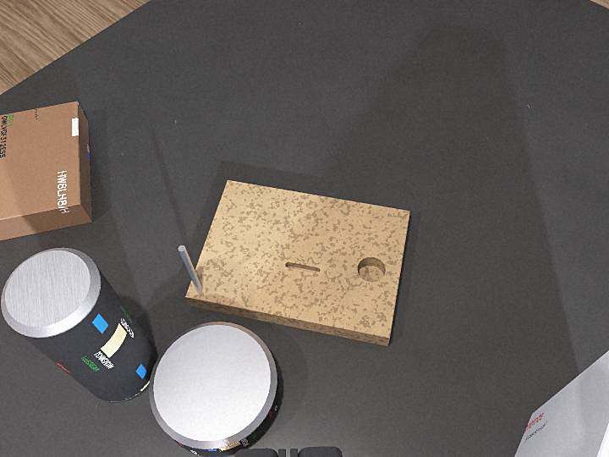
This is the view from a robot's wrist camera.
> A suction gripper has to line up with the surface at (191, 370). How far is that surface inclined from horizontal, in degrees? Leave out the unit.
0
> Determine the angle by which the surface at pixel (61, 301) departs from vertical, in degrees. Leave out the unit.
90
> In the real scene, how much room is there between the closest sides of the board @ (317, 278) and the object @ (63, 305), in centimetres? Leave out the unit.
3.8
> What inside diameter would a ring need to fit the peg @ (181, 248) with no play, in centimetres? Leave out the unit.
0.5
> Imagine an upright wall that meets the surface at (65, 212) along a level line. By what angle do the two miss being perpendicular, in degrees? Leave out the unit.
90
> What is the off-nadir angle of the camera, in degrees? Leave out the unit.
31
